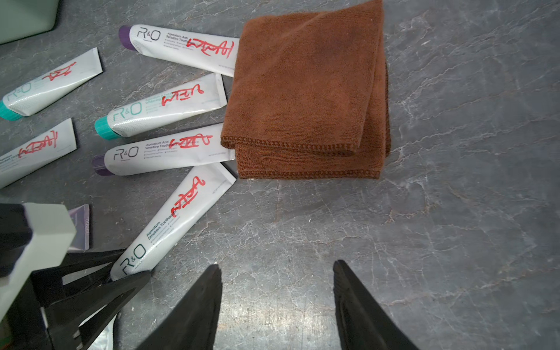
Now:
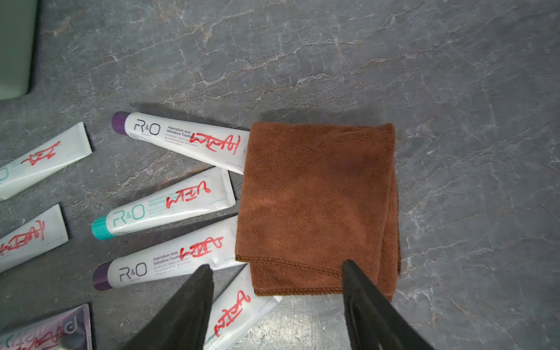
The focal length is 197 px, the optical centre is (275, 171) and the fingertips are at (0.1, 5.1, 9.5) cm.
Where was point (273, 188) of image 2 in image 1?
[260, 75]
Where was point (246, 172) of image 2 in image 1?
[236, 66]
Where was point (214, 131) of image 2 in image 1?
[210, 38]
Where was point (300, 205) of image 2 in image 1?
[286, 89]
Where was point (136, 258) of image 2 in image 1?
[131, 145]
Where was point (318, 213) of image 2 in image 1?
[304, 94]
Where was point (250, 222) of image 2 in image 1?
[237, 107]
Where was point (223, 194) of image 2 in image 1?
[215, 96]
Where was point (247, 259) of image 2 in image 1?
[231, 139]
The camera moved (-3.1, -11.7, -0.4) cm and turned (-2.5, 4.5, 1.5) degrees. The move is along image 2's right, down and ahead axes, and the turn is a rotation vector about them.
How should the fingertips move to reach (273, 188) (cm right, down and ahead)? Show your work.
Same point in image 1: (260, 75)
Lens distortion: small
Corrected for the turn = (260, 75) rotated by (2.5, -4.5, -1.5) degrees = (241, 64)
Disparity in y = 64 - 188 = -124 px
Pixels from centre = 64 - 171 = -107 px
Depth = (focal length * move down - pixels from centre * move ahead) / disparity = (197 * (-11.7) - (-107) * (-0.4)) / (-124) = (-2304.9 - 42.8) / (-124) = -2347.7 / (-124) = 18.9 cm
Right of the camera = (x - centre x) * depth / focal length = (273 - 275) * 18.9 / 197 = -0.2 cm
Down from the camera = (y - centre y) * depth / focal length = (188 - 171) * 18.9 / 197 = 1.6 cm
From the fingertips = (right, down, depth) - fingertips = (-0.2, 1.6, 18.9) - (0.1, 5.1, 9.5) = (-0.3, -3.5, 9.4) cm
Would the fingertips close on that exact spot? no
